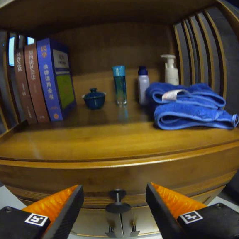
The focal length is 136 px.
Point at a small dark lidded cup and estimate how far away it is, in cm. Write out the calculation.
Location: (94, 98)
Endpoints: (83, 98), (105, 98)
Size in pixels = 105 − 83 = 22 px
True size ≈ 6.3 cm
Depth = focal length × true size / size in pixels = 136 × 6.3 / 22 = 38.9 cm
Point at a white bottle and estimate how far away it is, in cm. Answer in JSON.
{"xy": [143, 84], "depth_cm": 35.7}
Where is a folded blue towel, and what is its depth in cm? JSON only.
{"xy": [191, 106], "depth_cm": 20.3}
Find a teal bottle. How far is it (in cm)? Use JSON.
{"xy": [118, 85], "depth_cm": 37.3}
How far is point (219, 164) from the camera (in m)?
0.164
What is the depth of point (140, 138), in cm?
21.1
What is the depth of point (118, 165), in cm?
16.0
